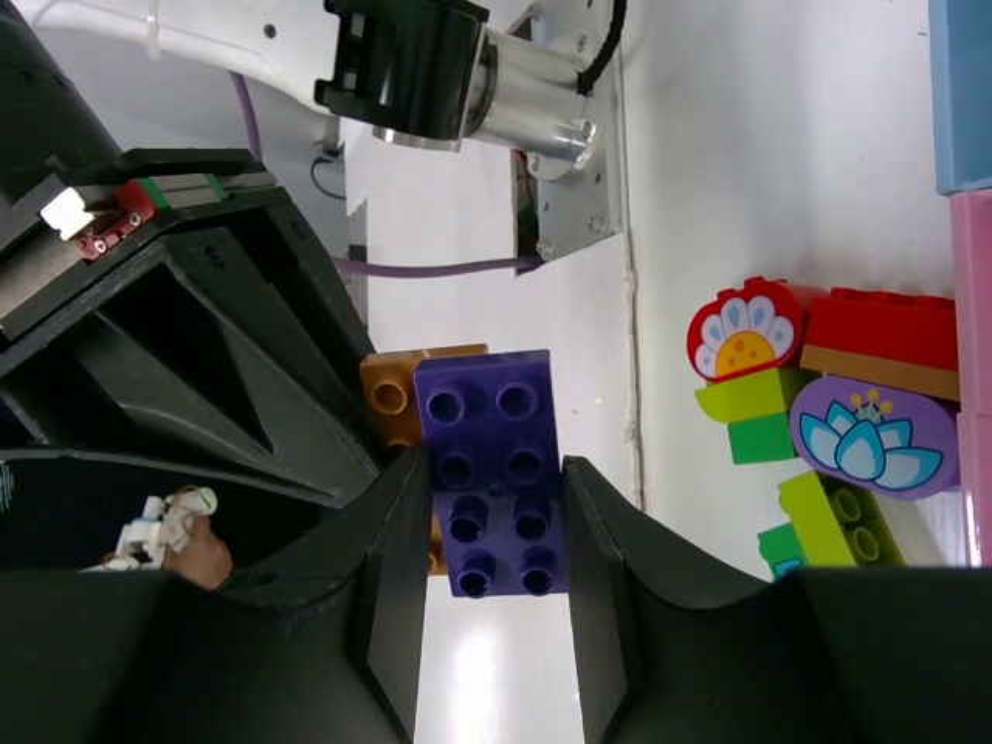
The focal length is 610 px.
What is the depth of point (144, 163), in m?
0.124
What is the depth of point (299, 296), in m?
0.159
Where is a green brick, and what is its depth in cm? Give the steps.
Location: (760, 440)
Edge pixels: (758, 418), (765, 463)
Apparent span = √((765 − 758)² + (463 − 418)²) = 46 px
Actual span ≈ 1.9 cm
Depth = focal length × actual span ÷ apparent span = 610 × 1.9 ÷ 46 = 25.2 cm
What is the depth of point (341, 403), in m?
0.145
